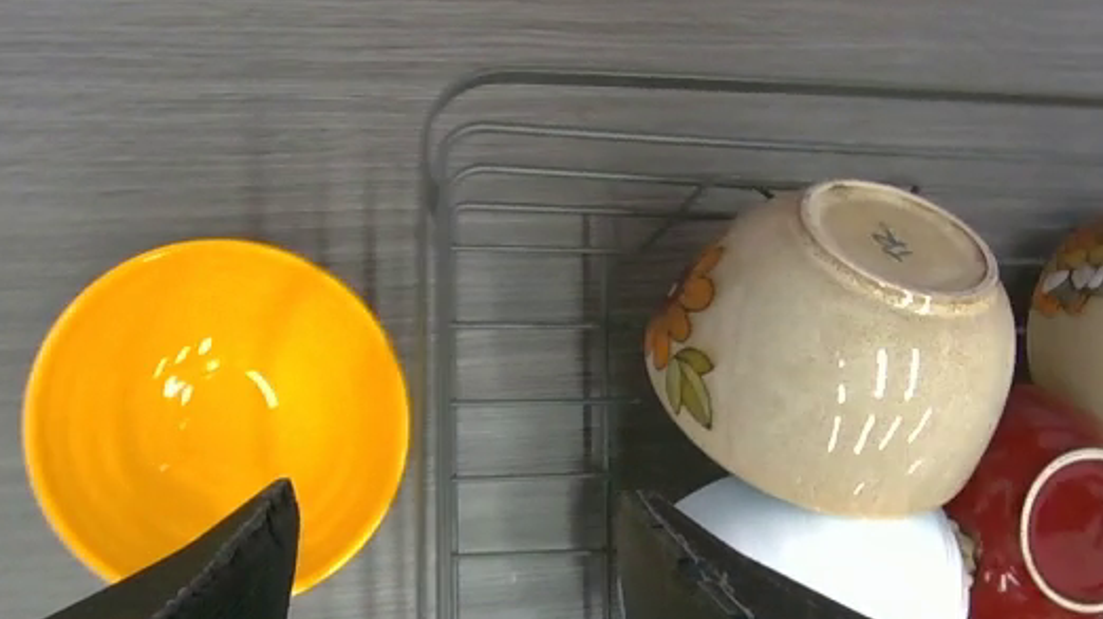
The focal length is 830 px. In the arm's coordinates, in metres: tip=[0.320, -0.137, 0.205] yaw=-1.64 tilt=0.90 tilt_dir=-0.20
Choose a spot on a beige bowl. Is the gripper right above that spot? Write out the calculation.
Beige bowl: pixel (831, 349)
Spot straight below the gripper: (405, 460)
Error right in the image ≈ 0.111 m
Error up in the image ≈ 0.034 m
Image right, in the arm's axes = (cos(yaw), sin(yaw)) = (cos(-1.64), sin(-1.64)) = (-0.069, -0.998)
Image up, in the arm's axes = (-sin(yaw), cos(yaw)) = (0.998, -0.069)
Move = error right × image right + error up × image up = 0.111 × (-0.069, -0.998) + 0.034 × (0.998, -0.069) = (0.026, -0.113) m
New position = tip + move = (0.320, -0.137) + (0.026, -0.113) = (0.346, -0.250) m
Distance to move = √(0.026² + (-0.113)²) = 0.116 m
Lined up (within 0.02 m)? 0.116 ≥ 0.02, so no
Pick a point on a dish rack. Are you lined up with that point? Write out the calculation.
Dish rack: pixel (573, 186)
Spot straight below the gripper: (405, 460)
Error right in the image ≈ 0.074 m
Error up in the image ≈ 0.110 m
Image right, in the arm's axes = (cos(yaw), sin(yaw)) = (cos(-1.64), sin(-1.64)) = (-0.069, -0.998)
Image up, in the arm's axes = (-sin(yaw), cos(yaw)) = (0.998, -0.069)
Move = error right × image right + error up × image up = 0.074 × (-0.069, -0.998) + 0.110 × (0.998, -0.069) = (0.105, -0.081) m
New position = tip + move = (0.320, -0.137) + (0.105, -0.081) = (0.425, -0.218) m
Distance to move = √(0.105² + (-0.081)²) = 0.133 m
Lined up (within 0.02 m)? 0.133 ≥ 0.02, so no
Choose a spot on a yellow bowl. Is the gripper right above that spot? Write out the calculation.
Yellow bowl: pixel (216, 366)
Spot straight below the gripper: (405, 460)
Error right in the image ≈ -0.068 m
Error up in the image ≈ 0.033 m
Image right, in the arm's axes = (cos(yaw), sin(yaw)) = (cos(-1.64), sin(-1.64)) = (-0.069, -0.998)
Image up, in the arm's axes = (-sin(yaw), cos(yaw)) = (0.998, -0.069)
Move = error right × image right + error up × image up = -0.068 × (-0.069, -0.998) + 0.033 × (0.998, -0.069) = (0.038, 0.066) m
New position = tip + move = (0.320, -0.137) + (0.038, 0.066) = (0.358, -0.071) m
Distance to move = √(0.038² + 0.066²) = 0.076 m
Lined up (within 0.02 m)? 0.076 ≥ 0.02, so no
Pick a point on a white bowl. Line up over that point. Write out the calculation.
White bowl: pixel (888, 567)
Spot straight below the gripper: (405, 460)
Error right in the image ≈ 0.143 m
Error up in the image ≈ -0.031 m
Image right, in the arm's axes = (cos(yaw), sin(yaw)) = (cos(-1.64), sin(-1.64)) = (-0.069, -0.998)
Image up, in the arm's axes = (-sin(yaw), cos(yaw)) = (0.998, -0.069)
Move = error right × image right + error up × image up = 0.143 × (-0.069, -0.998) + (-0.031) × (0.998, -0.069) = (-0.041, -0.141) m
New position = tip + move = (0.320, -0.137) + (-0.041, -0.141) = (0.279, -0.278) m
Distance to move = √((-0.041)² + (-0.141)²) = 0.147 m
Already lined up (within 0.02 m)? 0.147 ≥ 0.02, so no
